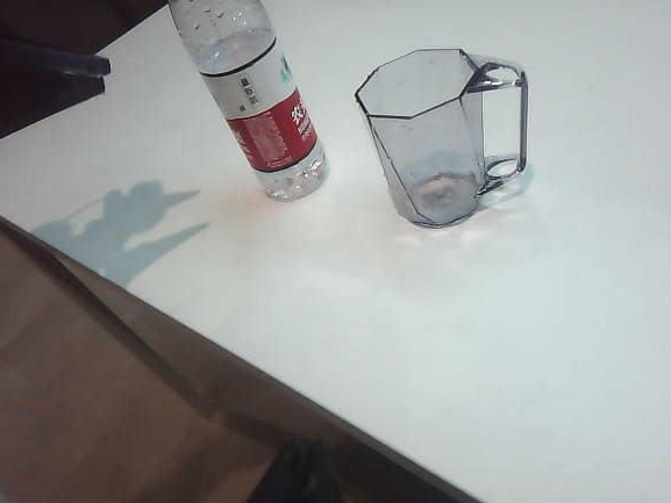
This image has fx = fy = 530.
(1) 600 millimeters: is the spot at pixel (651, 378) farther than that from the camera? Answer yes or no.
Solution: no
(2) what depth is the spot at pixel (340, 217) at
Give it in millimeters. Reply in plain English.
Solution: Along the camera's viewing axis, the spot at pixel (340, 217) is 434 millimeters out.
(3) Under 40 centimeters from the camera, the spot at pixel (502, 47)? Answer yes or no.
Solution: no
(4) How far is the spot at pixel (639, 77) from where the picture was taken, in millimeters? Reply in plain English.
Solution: Seen from the camera, the spot at pixel (639, 77) lies at a depth of 431 millimeters.
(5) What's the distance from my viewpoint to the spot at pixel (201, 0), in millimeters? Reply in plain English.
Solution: From where the picture was taken, the spot at pixel (201, 0) is about 354 millimeters away.
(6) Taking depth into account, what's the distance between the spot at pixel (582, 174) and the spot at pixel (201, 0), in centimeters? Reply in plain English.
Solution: The estimated distance from the spot at pixel (201, 0) to the spot at pixel (582, 174) is 28.8 centimeters.
